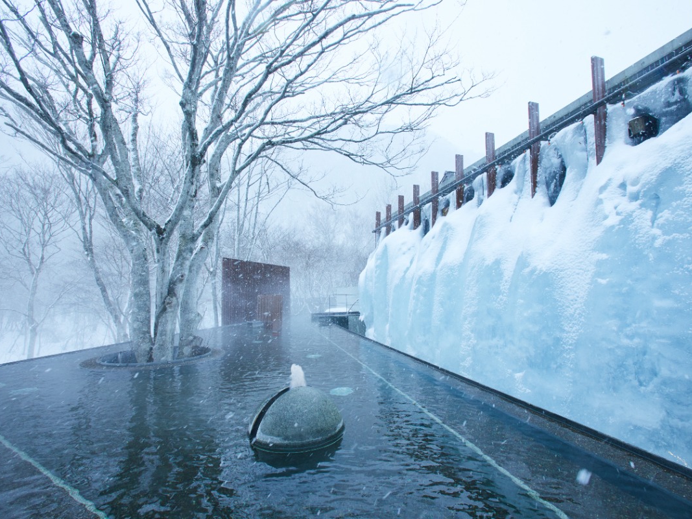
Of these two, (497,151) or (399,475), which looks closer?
(399,475)

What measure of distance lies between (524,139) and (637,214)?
434 cm

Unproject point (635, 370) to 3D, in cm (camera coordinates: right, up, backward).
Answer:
(331, -127, -397)

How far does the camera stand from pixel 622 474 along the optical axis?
307 centimetres

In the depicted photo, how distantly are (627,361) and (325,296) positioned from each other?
1502 inches

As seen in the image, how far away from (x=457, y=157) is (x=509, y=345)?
641cm

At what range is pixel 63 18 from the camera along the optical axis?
22.8 ft

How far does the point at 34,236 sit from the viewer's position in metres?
21.7

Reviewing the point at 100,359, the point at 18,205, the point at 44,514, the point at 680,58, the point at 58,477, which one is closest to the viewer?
the point at 44,514

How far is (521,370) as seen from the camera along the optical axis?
5.74 m

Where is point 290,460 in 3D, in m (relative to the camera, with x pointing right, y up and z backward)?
(-0.55, -2.01, -3.53)

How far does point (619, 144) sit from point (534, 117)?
8.43 ft

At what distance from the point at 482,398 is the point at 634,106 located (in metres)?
5.00

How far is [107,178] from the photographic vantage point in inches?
307

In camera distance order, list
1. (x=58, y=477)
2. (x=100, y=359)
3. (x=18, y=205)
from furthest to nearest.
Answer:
(x=18, y=205) > (x=100, y=359) > (x=58, y=477)

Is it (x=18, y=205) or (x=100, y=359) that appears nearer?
(x=100, y=359)

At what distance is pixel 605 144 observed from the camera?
5501 mm

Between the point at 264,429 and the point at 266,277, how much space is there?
53.2ft

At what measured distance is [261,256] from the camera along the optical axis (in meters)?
31.0

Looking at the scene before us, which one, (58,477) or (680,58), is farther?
(680,58)

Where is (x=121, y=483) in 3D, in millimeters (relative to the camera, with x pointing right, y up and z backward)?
(-1963, -1962, -3094)

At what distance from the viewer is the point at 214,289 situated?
19262 mm

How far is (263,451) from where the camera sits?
371 cm
